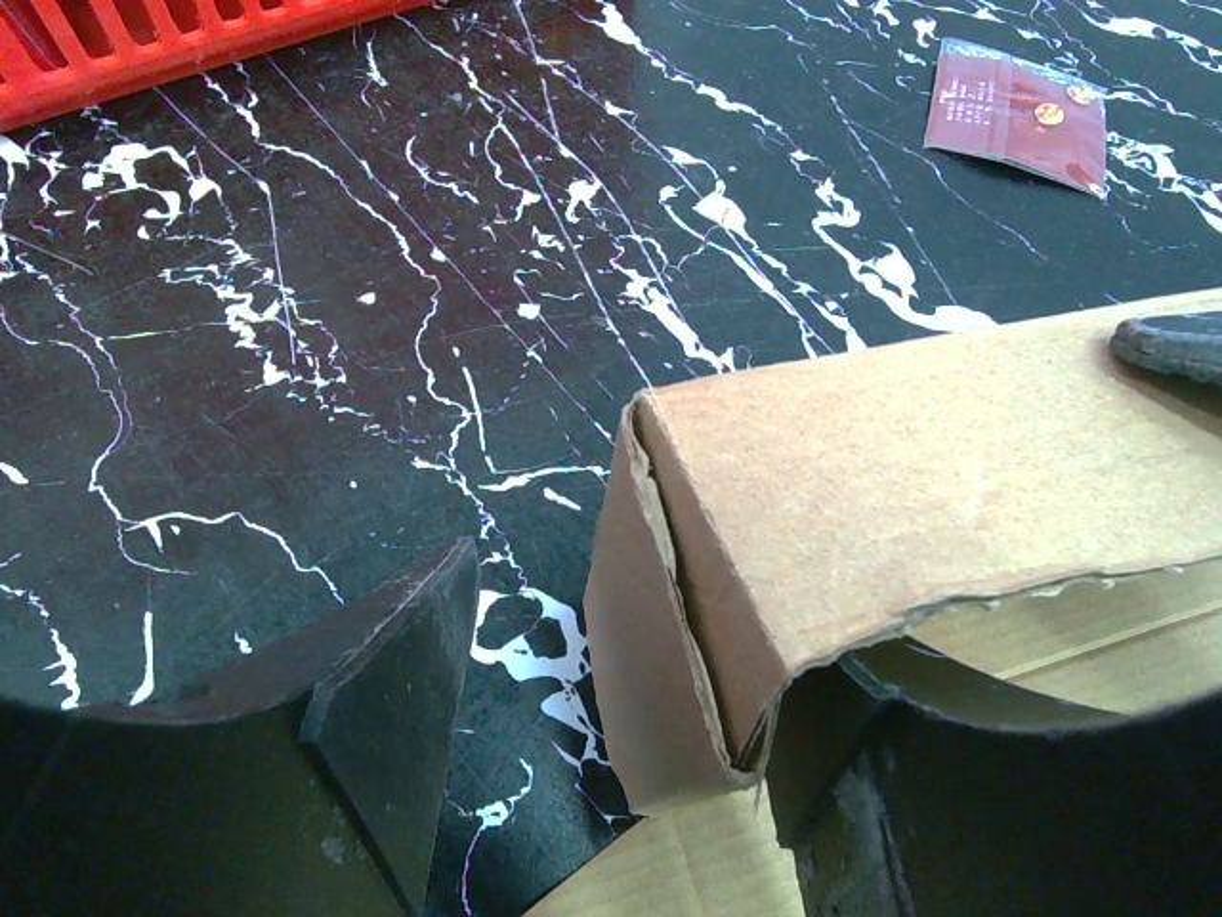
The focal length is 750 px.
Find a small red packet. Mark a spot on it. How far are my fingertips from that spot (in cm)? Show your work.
Where the fingertips would meet: at (604, 562), depth ≈ 14.9 cm
Small red packet: at (1007, 109), depth ≈ 29.0 cm
Ahead = object depth - fingertip depth = 29.0 - 14.9 = 14.1 cm
Right of the fingertips ≈ 15.7 cm
Down from the fingertips ≈ -15.9 cm
Distance = √(ahead² + right² + down²) = √(14.1² + 15.7² + (-15.9)²) = 26.4 cm
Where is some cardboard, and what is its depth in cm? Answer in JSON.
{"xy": [799, 511], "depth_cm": 9.0}
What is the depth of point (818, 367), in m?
0.112
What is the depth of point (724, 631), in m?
0.087
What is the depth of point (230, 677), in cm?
8.0
